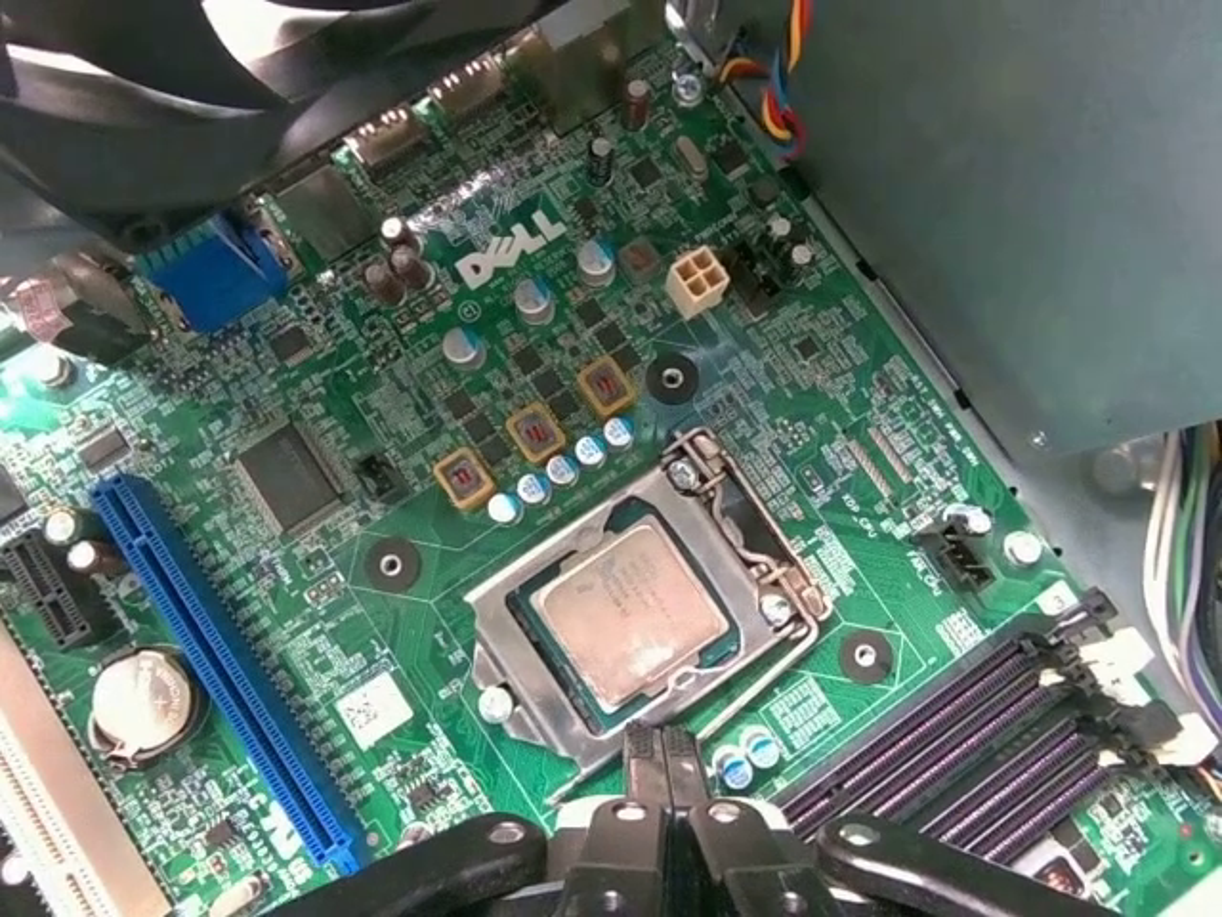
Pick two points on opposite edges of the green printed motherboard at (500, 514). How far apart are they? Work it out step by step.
Physical span ≈ 16.1 cm
Endpoints: (270, 675), (853, 269)
Span in pixels = √((853 - 270)² + (675 - 269)²) = 710 px
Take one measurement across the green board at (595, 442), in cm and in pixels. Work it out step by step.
Physical span ≈ 15.9 cm
Endpoints: (266, 662), (849, 273)
Span in pixels = √((849 - 266)² + (662 - 273)²) = 701 px
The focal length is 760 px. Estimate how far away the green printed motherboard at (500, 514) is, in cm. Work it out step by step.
Depth = focal length × physical span / span in pixels = 760 × 16.1 / 710 = 17.2 cm
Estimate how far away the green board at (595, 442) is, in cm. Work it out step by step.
Depth = focal length × physical span / span in pixels = 760 × 15.9 / 701 = 17.2 cm
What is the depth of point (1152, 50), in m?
0.099
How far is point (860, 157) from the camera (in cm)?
16.3
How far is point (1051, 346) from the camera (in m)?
0.146
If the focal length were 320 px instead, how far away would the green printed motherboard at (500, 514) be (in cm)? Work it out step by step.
Depth = focal length × physical span / span in pixels = 320 × 16.1 / 710 = 7.3 cm
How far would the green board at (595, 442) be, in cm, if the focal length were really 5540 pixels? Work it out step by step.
Depth = focal length × physical span / span in pixels = 5540 × 15.9 / 701 = 125.7 cm
